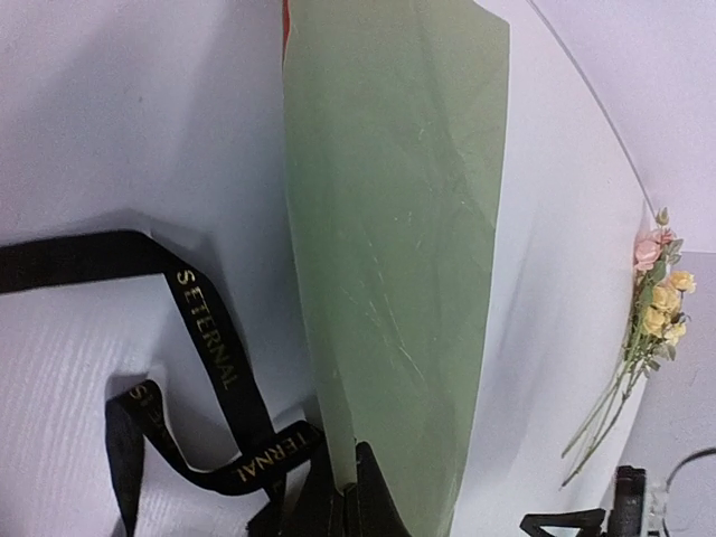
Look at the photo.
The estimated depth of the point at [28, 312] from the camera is 0.150 m.
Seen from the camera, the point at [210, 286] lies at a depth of 0.200 m.
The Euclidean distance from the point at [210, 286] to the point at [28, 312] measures 0.106 m.
